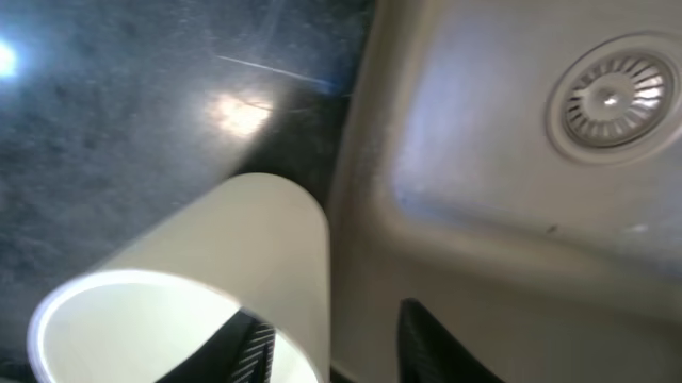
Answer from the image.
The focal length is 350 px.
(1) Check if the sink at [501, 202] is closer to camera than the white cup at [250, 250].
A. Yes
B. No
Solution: B
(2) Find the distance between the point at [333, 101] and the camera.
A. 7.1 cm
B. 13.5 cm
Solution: B
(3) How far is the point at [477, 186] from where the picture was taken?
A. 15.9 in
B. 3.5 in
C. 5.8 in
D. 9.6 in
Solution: C
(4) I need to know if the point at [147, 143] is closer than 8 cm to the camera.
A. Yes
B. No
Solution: B
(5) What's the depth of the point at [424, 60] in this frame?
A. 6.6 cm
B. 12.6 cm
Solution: B
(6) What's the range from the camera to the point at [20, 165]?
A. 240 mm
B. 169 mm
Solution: B
